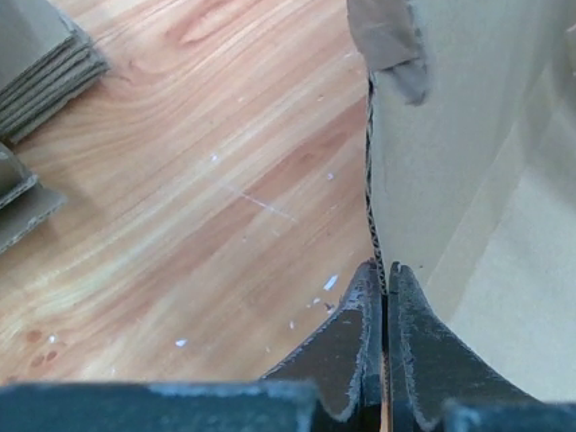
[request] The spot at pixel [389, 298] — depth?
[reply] 12 centimetres
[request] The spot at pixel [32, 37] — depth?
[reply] 26 centimetres
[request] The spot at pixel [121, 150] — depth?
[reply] 29 centimetres
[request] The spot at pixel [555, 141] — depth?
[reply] 28 centimetres
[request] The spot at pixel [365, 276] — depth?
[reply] 13 centimetres
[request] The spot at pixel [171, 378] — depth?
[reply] 26 centimetres
